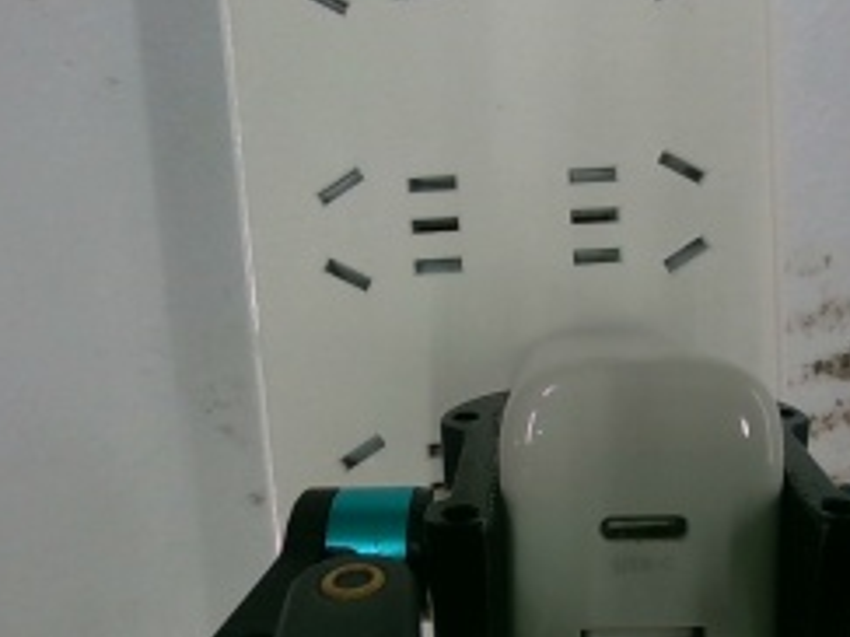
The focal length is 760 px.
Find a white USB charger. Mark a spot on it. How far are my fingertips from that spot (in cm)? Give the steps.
Where the fingertips would meet: pixel (597, 456), depth ≈ 11.2 cm
White USB charger: pixel (641, 586), depth ≈ 8.5 cm
Ahead = object depth - fingertip depth = 8.5 - 11.2 = -2.7 cm
Right of the fingertips ≈ 0.3 cm
Down from the fingertips ≈ 1.3 cm
Straight-line distance = sqrt(ahead^2 + right^2 + down^2) = sqrt((-2.7)^2 + 0.3^2 + 1.3^2) = 3.0 cm
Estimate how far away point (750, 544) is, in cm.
8.4
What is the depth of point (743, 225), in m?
0.122
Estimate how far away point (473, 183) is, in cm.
11.9
